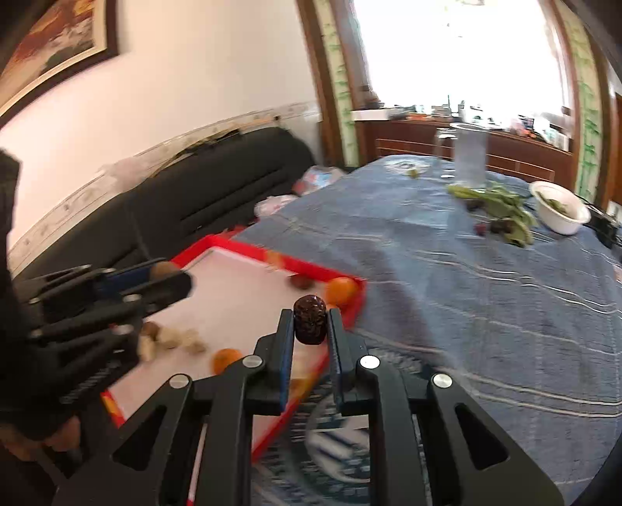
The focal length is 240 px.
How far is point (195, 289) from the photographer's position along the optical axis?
296 millimetres

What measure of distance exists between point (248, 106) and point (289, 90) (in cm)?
35.0

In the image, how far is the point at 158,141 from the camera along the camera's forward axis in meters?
0.92

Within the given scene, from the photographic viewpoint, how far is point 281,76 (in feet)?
4.14

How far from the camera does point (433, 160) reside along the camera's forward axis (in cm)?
58.4

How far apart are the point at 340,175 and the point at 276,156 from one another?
1.217ft

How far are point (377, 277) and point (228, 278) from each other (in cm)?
19.1

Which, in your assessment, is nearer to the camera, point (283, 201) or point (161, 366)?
point (161, 366)

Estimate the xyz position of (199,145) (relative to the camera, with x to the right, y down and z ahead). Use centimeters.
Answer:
(-55.0, -56.5, 102.9)

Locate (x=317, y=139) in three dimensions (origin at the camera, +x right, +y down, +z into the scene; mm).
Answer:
(71, -889, 1655)

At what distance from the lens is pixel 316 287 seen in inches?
10.71

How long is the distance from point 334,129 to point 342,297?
1505 millimetres

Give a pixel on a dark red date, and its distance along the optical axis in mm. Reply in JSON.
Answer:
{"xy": [310, 318], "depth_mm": 116}

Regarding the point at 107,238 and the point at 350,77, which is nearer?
the point at 107,238

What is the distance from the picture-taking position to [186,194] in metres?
0.90

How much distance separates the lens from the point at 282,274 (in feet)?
0.98

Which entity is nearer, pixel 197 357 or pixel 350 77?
pixel 197 357

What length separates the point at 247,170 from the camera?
108.0 centimetres
